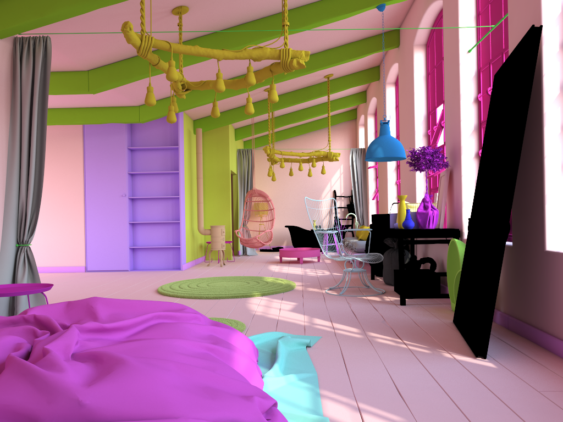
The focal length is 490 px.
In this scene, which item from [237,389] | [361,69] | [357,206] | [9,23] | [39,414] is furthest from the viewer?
[357,206]

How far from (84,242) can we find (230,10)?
5488mm

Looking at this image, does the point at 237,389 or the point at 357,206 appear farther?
the point at 357,206

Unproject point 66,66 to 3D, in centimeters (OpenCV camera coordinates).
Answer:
(-272, -190, 618)

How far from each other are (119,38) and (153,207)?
4205mm

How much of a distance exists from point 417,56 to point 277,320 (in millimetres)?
4805

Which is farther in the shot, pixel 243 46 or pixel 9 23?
pixel 243 46

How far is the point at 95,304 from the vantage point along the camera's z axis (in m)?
2.95

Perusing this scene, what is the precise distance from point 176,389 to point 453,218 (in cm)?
441

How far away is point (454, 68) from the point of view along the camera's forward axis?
213 inches

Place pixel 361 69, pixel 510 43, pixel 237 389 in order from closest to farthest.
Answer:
pixel 237 389, pixel 510 43, pixel 361 69

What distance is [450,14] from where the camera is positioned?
5.52 meters

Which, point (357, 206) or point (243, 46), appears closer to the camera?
point (243, 46)

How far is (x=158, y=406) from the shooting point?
5.74ft

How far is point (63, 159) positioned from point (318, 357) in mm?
7608

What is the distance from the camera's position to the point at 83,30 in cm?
530

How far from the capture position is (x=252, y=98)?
32.8 feet

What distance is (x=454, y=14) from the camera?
5.38 m

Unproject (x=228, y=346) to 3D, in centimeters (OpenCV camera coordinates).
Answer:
(-29, 71, 266)

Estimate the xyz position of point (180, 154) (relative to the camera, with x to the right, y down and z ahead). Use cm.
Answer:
(-190, -118, 920)

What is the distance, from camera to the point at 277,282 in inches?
272

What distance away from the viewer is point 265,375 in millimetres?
2816

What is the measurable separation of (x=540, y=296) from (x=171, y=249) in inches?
279
